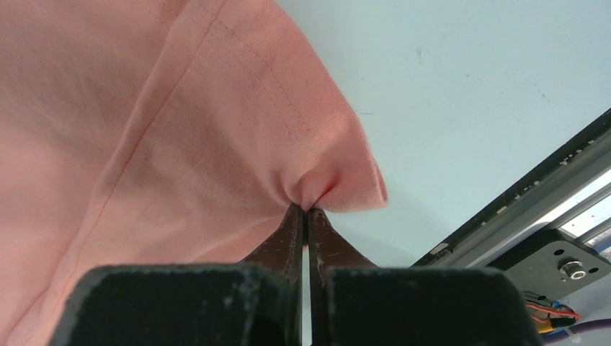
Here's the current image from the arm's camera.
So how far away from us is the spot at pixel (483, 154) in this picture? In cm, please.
roughly 16.6 cm
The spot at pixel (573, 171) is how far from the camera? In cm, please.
roughly 18.6 cm
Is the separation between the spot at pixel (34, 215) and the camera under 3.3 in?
no
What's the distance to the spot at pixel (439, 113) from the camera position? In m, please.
roughly 0.150 m
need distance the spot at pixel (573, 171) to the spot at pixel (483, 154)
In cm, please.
roughly 7.0 cm
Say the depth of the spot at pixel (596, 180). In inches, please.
roughly 7.0 in
